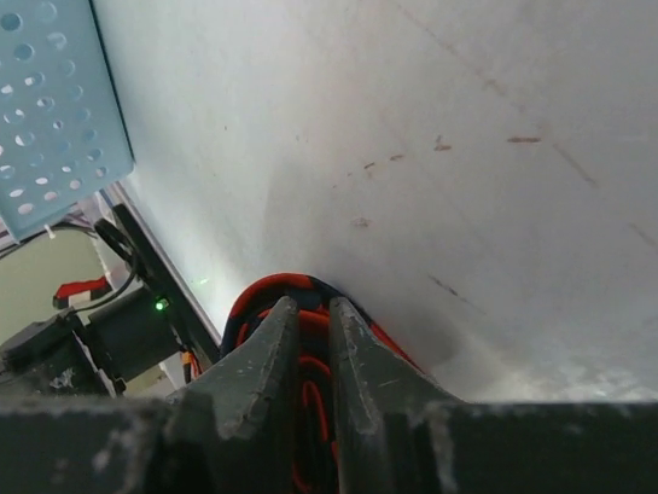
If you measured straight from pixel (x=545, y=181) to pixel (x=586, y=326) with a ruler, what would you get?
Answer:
1.2 in
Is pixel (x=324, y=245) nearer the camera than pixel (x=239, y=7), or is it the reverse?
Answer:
pixel (x=239, y=7)
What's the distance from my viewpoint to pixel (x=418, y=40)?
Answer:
3.8 in
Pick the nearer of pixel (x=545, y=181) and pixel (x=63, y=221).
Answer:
pixel (x=545, y=181)
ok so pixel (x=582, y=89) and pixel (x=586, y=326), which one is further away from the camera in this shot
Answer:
pixel (x=586, y=326)
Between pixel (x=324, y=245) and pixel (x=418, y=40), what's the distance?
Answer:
3.4 in
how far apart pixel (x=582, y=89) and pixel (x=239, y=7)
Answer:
3.9 in
